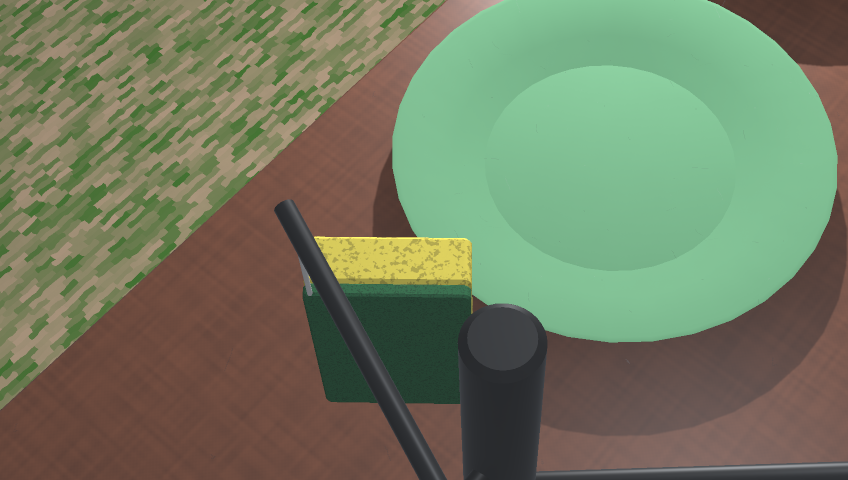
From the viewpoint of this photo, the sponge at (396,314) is fifty-five centimetres away.
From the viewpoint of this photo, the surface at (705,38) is eighty-one centimetres away.
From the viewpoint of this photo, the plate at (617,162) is seventy-eight centimetres away.
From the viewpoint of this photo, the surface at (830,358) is seventy-one centimetres away.
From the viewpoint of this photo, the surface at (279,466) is sixty-nine centimetres away.
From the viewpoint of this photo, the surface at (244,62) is one hundred eighty-eight centimetres away.
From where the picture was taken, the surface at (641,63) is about eighty-one centimetres away.
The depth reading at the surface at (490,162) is seventy-eight centimetres.
